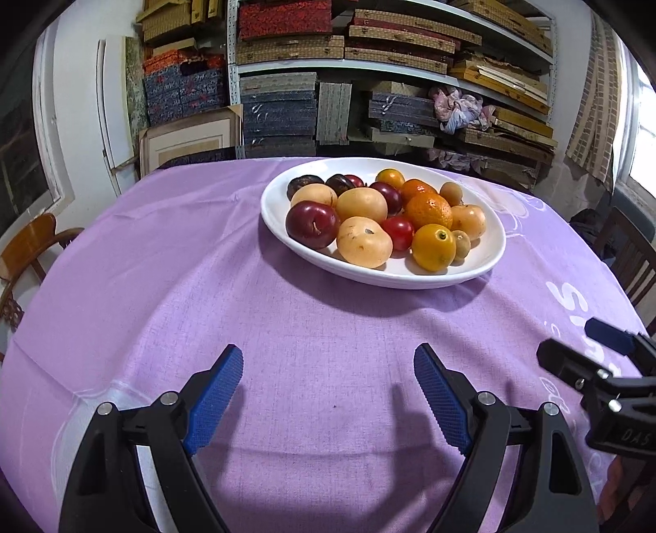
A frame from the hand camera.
The white oval plate located at x=488, y=258 is at a depth of 18 centimetres.
Along the camera's viewing axis, point x=376, y=343 is 16 centimetres out.
Between point x=336, y=86 and the white oval plate located at x=488, y=258, the distance is 126 centimetres.
Depth-wise, the purple cloth located at x=205, y=267 exceeds point x=197, y=310 by 3 centimetres.
Of the two, point x=202, y=403 and point x=146, y=386, the farther is point x=146, y=386.
Point x=497, y=227 lies at roughly 22 centimetres from the camera.
